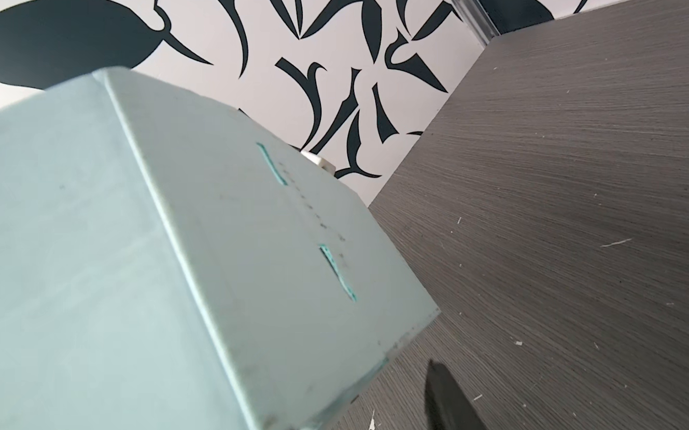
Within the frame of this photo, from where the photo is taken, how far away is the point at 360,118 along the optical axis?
714 millimetres

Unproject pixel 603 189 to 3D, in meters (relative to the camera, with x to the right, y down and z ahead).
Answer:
(0.252, -0.023, 0.322)

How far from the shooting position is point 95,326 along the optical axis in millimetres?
71

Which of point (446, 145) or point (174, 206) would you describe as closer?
point (174, 206)

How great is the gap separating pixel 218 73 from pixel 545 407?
632 millimetres

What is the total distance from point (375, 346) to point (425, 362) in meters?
0.304

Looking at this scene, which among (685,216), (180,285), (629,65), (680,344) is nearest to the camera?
(180,285)

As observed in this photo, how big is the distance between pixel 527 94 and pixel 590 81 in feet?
0.302

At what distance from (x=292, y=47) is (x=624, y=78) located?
20.53 inches

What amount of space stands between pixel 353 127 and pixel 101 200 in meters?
0.660

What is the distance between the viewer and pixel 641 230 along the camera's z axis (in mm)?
278

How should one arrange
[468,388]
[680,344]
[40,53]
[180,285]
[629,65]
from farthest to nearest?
1. [40,53]
2. [629,65]
3. [468,388]
4. [680,344]
5. [180,285]

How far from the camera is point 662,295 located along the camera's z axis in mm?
245

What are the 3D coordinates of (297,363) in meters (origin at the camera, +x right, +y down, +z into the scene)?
(-0.010, 0.029, 0.077)

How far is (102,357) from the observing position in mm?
69

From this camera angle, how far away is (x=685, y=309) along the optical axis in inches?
9.10

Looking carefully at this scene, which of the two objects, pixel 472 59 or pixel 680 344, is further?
pixel 472 59

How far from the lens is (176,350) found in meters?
0.067

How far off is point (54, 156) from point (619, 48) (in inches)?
21.84

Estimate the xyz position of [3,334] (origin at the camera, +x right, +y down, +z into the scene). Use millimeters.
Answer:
(-64, 21, 72)

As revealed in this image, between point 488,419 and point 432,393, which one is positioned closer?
point 432,393

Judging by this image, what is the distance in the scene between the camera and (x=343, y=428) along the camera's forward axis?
418mm

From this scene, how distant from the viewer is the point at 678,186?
0.894 ft
